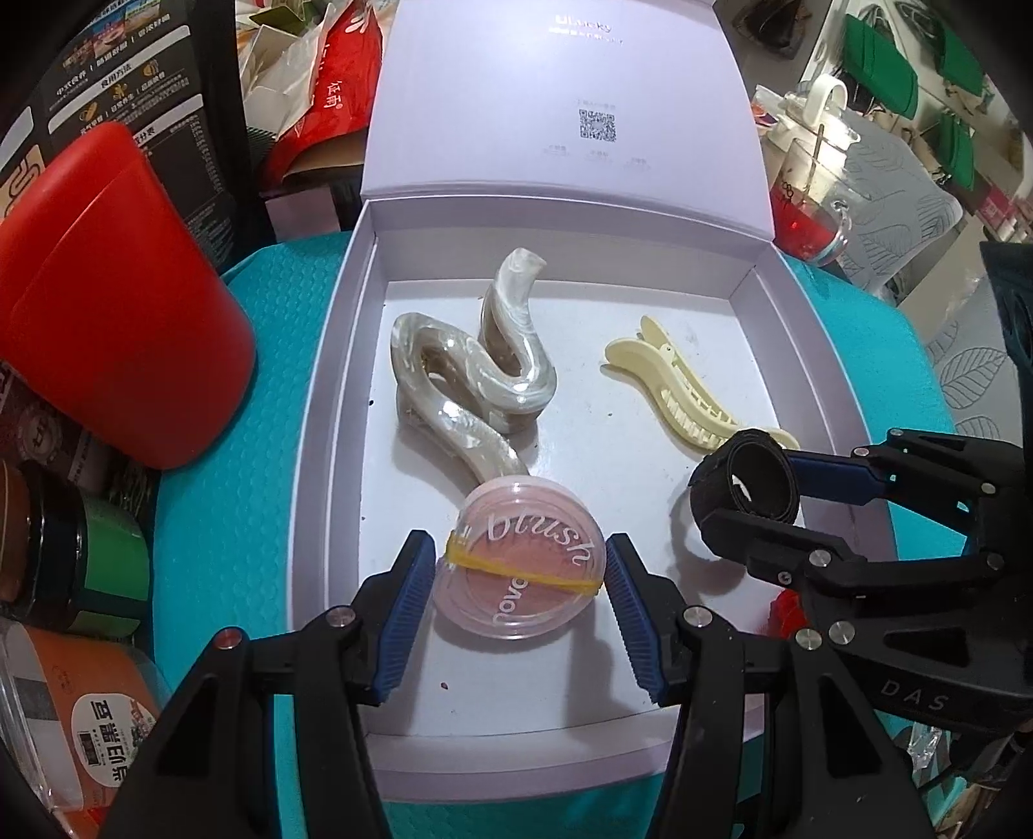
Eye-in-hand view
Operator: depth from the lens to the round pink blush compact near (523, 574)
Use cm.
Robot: Roughly 11.2 cm from the viewpoint.
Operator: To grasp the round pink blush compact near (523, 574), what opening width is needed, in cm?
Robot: About 4.9 cm.
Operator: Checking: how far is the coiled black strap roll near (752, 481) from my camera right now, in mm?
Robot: Somewhere near 139 mm.
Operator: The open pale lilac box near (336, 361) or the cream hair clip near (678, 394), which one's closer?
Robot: The open pale lilac box, by the look of it.
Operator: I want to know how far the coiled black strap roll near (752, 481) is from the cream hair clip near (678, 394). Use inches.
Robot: It comes to 2.1 in.
